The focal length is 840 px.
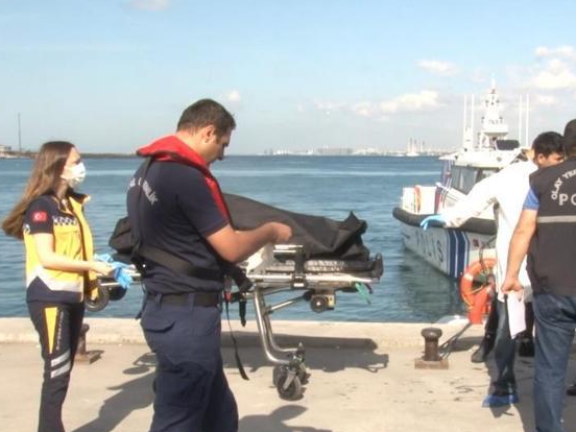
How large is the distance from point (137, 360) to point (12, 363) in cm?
97

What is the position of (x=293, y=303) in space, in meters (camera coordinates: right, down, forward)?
(0.04, 0.67, 6.40)

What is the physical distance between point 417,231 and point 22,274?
10199 mm

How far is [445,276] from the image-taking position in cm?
2010

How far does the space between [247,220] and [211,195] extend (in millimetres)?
2838

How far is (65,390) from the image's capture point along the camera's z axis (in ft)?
15.4

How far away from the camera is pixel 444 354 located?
22.1 feet

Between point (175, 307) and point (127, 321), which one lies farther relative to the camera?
point (127, 321)

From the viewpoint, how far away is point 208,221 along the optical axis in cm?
334

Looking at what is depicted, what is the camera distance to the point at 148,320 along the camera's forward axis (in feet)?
11.5

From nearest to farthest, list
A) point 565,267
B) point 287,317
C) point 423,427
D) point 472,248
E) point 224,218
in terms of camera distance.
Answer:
1. point 224,218
2. point 565,267
3. point 423,427
4. point 287,317
5. point 472,248

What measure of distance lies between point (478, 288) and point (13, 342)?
441 cm

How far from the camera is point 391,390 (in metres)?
5.85

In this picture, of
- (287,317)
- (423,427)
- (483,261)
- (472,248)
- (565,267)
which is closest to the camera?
(565,267)

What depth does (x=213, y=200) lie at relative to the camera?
11.0ft

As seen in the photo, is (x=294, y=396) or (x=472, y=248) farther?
(x=472, y=248)

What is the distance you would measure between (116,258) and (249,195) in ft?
160

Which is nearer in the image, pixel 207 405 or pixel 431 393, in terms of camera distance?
pixel 207 405

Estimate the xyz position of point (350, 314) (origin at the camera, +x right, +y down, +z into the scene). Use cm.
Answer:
(115, 182, 1545)

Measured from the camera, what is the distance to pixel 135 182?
11.7ft

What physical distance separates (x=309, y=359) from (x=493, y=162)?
1328 centimetres

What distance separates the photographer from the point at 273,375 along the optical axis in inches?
230

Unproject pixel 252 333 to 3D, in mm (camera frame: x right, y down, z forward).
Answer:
(-308, 1006, 7180)
